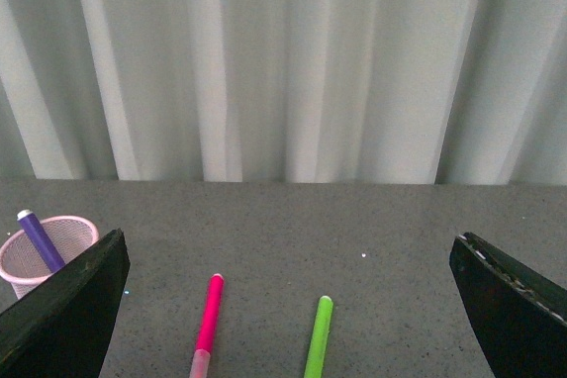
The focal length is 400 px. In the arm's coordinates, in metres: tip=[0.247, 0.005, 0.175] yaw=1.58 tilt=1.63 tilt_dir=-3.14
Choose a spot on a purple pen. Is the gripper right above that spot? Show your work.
Purple pen: pixel (27, 219)
Going straight down, the gripper lands: below the image
Gap right in the image ~ -0.238 m
Gap up in the image ~ 0.245 m
Image right, in the arm's axes = (cos(yaw), sin(yaw)) = (cos(1.58), sin(1.58)) = (-0.009, 1.000)
Image up, in the arm's axes = (-sin(yaw), cos(yaw)) = (-1.000, -0.009)
Move = gap right * image right + gap up * image up = -0.238 * (-0.009, 1.000) + 0.245 * (-1.000, -0.009) = (-0.243, -0.240) m
Goal = tip + move = (0.247, 0.005) + (-0.243, -0.240) = (0.004, -0.235) m
Distance to move = sqrt((-0.243)**2 + (-0.240)**2) = 0.342 m
Lined up (within 0.02 m)? 0.342 >= 0.02, so no
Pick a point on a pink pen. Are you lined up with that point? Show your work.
Pink pen: pixel (216, 284)
Going straight down, the gripper lands: below the image
Gap right in the image ~ -0.054 m
Gap up in the image ~ 0.253 m
Image right, in the arm's axes = (cos(yaw), sin(yaw)) = (cos(1.58), sin(1.58)) = (-0.009, 1.000)
Image up, in the arm's axes = (-sin(yaw), cos(yaw)) = (-1.000, -0.009)
Move = gap right * image right + gap up * image up = -0.054 * (-0.009, 1.000) + 0.253 * (-1.000, -0.009) = (-0.253, -0.056) m
Goal = tip + move = (0.247, 0.005) + (-0.253, -0.056) = (-0.006, -0.051) m
Distance to move = sqrt((-0.253)**2 + (-0.056)**2) = 0.259 m
Lined up (within 0.02 m)? 0.259 >= 0.02, so no
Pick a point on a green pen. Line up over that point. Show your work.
Green pen: pixel (324, 313)
Going straight down, the gripper lands: below the image
Gap right in the image ~ 0.061 m
Gap up in the image ~ 0.212 m
Image right, in the arm's axes = (cos(yaw), sin(yaw)) = (cos(1.58), sin(1.58)) = (-0.009, 1.000)
Image up, in the arm's axes = (-sin(yaw), cos(yaw)) = (-1.000, -0.009)
Move = gap right * image right + gap up * image up = 0.061 * (-0.009, 1.000) + 0.212 * (-1.000, -0.009) = (-0.213, 0.059) m
Goal = tip + move = (0.247, 0.005) + (-0.213, 0.059) = (0.034, 0.064) m
Distance to move = sqrt((-0.213)**2 + 0.059**2) = 0.221 m
Lined up to begin with (within 0.02 m)? 0.221 >= 0.02, so no
